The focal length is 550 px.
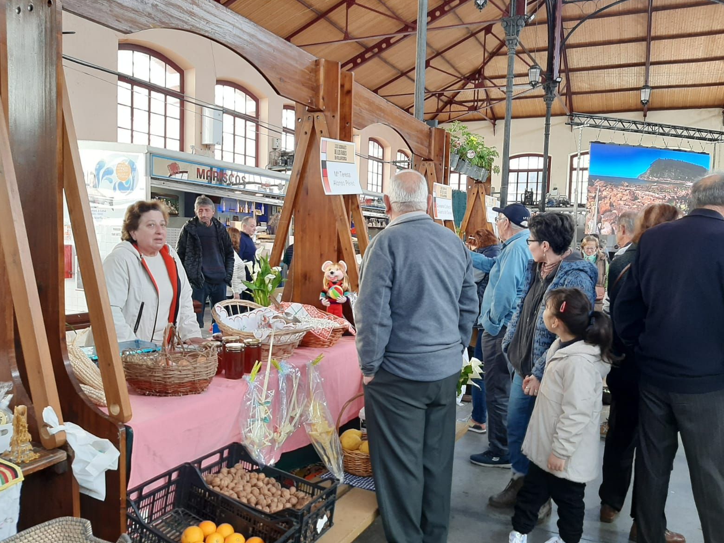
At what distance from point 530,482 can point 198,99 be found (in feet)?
36.7

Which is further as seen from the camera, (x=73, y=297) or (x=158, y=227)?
(x=73, y=297)

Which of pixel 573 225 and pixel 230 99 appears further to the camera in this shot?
pixel 230 99

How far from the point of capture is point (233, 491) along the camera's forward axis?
2.05 m

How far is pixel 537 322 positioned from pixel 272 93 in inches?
513

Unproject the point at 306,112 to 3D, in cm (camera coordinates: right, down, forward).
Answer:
(-35, -99, 343)

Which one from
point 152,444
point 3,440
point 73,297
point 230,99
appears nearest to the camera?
point 3,440

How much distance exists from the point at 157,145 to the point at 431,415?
36.1 ft

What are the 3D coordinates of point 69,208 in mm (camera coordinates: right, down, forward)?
(-915, -198, 1732)

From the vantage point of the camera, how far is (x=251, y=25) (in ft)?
9.16

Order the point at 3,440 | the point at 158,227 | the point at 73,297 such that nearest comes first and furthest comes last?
the point at 3,440
the point at 158,227
the point at 73,297

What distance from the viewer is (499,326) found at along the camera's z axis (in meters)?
3.42

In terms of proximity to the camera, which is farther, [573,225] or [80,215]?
[573,225]

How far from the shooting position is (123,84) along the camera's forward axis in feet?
35.6

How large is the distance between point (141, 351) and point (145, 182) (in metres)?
6.20

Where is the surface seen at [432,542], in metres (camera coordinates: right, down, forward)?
(0.30, 1.15, 2.35)

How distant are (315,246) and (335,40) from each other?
11.9 meters

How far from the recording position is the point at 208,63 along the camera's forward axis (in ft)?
40.9

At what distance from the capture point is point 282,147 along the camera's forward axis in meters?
15.0

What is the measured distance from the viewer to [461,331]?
247 cm

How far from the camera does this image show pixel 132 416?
1.77 metres

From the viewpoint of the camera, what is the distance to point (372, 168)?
20.2 m

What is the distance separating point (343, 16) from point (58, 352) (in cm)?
1357
